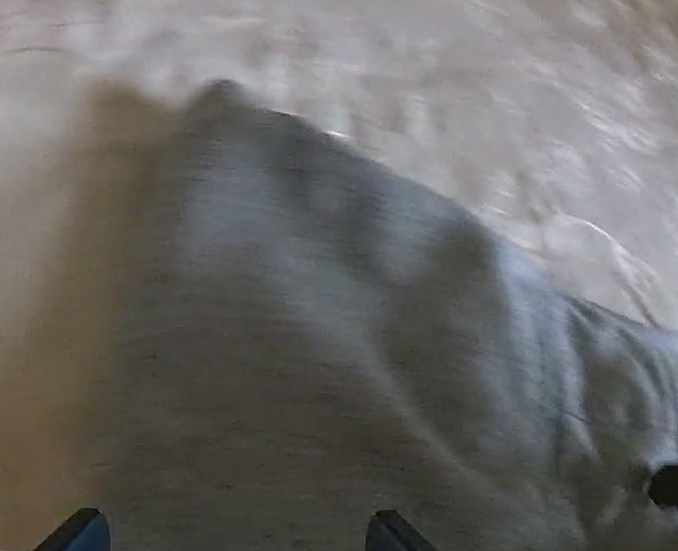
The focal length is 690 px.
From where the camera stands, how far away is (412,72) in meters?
0.417

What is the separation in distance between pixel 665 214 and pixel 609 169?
5.1 cm

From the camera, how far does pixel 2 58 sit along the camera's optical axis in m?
0.286

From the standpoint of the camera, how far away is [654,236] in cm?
42.0

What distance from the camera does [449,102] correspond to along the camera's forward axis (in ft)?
1.354

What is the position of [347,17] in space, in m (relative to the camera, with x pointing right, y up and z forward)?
(0.010, 0.169, 0.430)

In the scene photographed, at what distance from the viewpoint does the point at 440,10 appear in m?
0.494

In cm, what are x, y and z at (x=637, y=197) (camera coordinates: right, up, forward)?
(20.5, 5.8, 44.0)

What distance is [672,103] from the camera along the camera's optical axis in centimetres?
58.9

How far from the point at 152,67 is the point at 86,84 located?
0.037 meters

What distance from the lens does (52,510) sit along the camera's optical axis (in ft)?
0.593

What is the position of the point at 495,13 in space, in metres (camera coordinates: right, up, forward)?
(0.134, 0.219, 0.534)

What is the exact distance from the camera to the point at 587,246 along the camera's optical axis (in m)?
0.375

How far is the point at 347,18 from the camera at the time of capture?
1.405 feet
